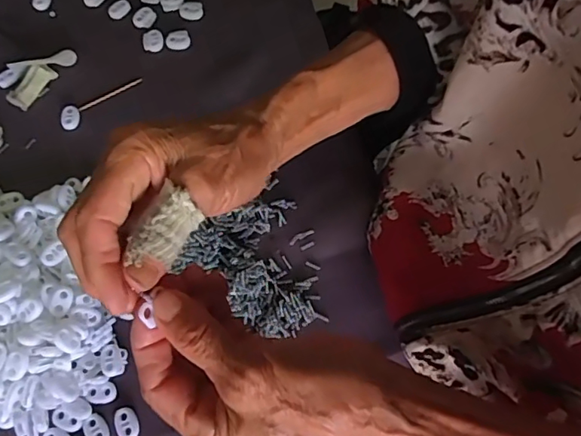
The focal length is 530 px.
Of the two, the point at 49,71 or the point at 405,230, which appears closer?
the point at 405,230

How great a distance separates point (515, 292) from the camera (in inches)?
12.98

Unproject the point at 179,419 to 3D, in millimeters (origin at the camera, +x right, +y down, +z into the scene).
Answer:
(-49, 89, 227)

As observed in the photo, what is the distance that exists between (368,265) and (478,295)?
0.292 ft

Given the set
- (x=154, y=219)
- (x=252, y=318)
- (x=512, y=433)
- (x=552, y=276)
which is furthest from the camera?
(x=252, y=318)

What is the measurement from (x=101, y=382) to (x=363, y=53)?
281 millimetres

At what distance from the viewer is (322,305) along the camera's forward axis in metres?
0.40

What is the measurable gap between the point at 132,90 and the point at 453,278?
0.31 metres

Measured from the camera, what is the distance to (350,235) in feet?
1.38

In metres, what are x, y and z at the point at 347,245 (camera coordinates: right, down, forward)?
(0.043, 0.022, 0.416)

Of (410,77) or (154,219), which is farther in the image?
(410,77)

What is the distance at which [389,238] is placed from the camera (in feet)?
1.27

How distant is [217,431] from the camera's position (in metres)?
0.22

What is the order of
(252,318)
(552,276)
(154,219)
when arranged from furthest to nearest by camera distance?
(252,318)
(552,276)
(154,219)

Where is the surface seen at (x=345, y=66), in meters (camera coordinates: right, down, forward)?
(0.031, -0.088, 0.313)

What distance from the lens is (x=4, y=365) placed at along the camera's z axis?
0.34 m

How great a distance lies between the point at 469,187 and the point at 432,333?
98 millimetres

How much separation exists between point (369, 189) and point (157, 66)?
22.2 centimetres

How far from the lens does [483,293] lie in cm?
34.3

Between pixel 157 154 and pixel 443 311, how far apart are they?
0.701 feet

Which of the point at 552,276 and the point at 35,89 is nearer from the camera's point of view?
the point at 552,276

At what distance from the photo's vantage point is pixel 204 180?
229mm

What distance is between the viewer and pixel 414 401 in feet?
0.77
